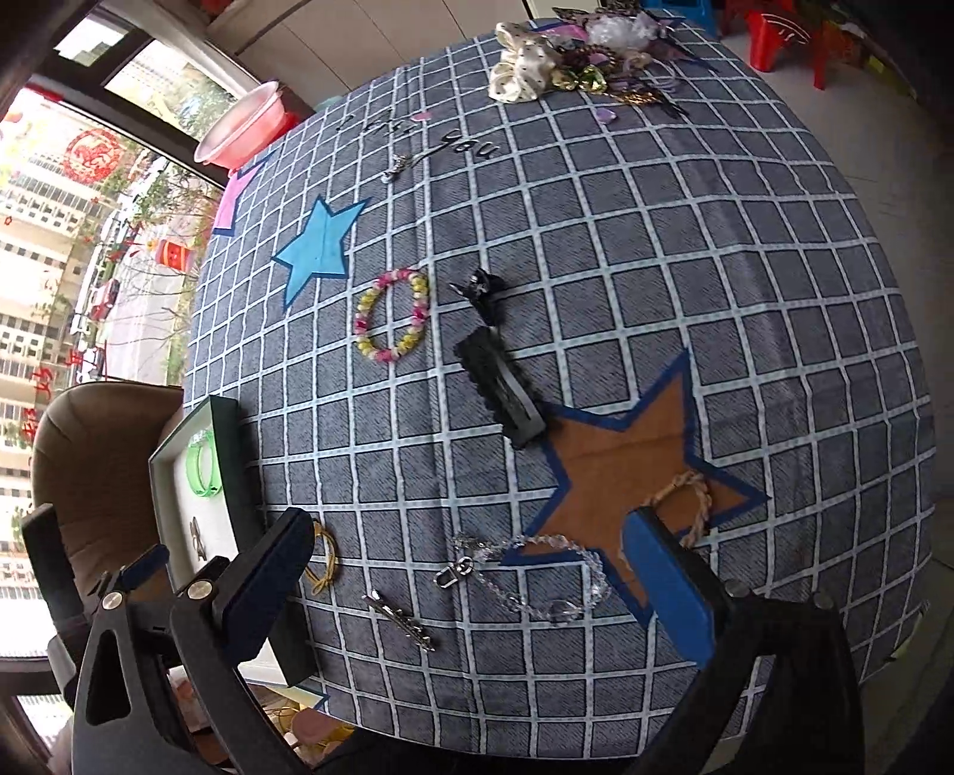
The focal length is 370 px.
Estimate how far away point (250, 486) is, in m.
0.30
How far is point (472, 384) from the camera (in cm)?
23.4
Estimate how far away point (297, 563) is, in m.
0.09
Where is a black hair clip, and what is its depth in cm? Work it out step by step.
Position in the image: (498, 383)
Endpoints: (482, 398), (518, 376)
Size in pixels = √((518 - 482)² + (398 - 376)²) = 42 px
Real size ≈ 2.6 cm
Distance from the camera = focal length × real size / size in pixels = 370 × 2.6 / 42 = 22.9 cm
